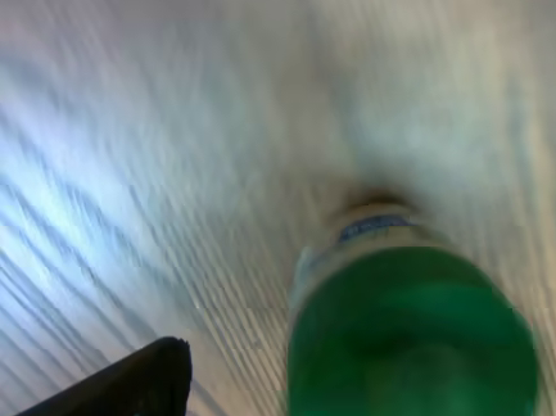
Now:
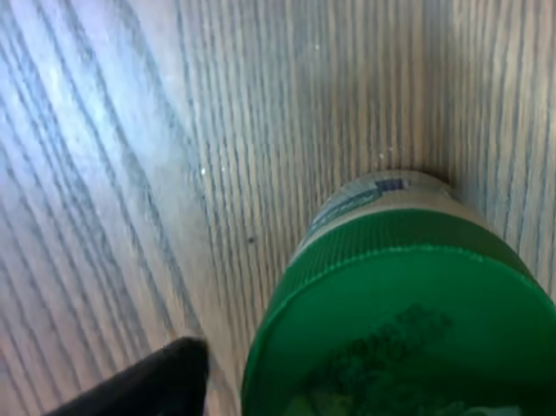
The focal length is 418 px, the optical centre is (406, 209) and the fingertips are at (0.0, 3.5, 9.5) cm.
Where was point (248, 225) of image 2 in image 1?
[249, 332]
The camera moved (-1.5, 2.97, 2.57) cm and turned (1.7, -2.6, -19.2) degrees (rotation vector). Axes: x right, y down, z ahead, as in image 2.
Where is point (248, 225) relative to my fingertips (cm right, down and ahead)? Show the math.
In image 1: (249, 332)
Lens distortion: small
With the camera's turn undone = (249, 332) rotated by (-1.7, 2.6, 19.2) degrees = (236, 288)
Disparity in y = 288 - 225 = 63 px
Pixels from centre = 288 - 209 = 79 px
Depth = (focal length * move down - pixels from centre * move ahead) / disparity = (418 * 2.97 - 79 * 2.57) / 63 = (1241.46 - 203.03) / 63 = 1038.43 / 63 = 16.5 cm
Right of the camera = (x - centre x) * depth / focal length = (248 - 406) * 16.5 / 418 = -6.2 cm
Down from the camera = (y - centre y) * depth / focal length = (225 - 209) * 16.5 / 418 = 0.6 cm
Offset = (right, down, depth) - fingertips = (-6.2, 0.6, 16.5) - (0.0, 3.5, 9.5) = (-6.2, -2.9, 7.0) cm
Would closing now pinch that exact spot? no
